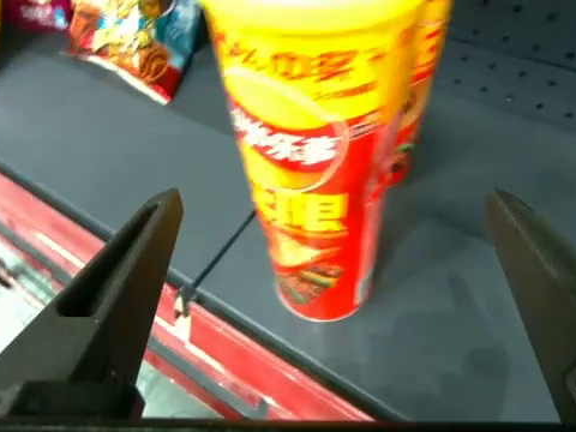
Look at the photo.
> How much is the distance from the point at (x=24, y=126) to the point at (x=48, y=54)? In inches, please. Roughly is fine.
I get 5 in.
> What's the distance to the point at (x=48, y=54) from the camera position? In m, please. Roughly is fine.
I'd estimate 0.47 m.
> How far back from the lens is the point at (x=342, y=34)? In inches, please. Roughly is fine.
I'd say 4 in.
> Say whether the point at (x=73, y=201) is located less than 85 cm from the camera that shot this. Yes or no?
yes
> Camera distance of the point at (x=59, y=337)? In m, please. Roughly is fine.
I'd estimate 0.07 m.
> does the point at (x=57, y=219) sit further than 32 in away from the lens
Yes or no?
no
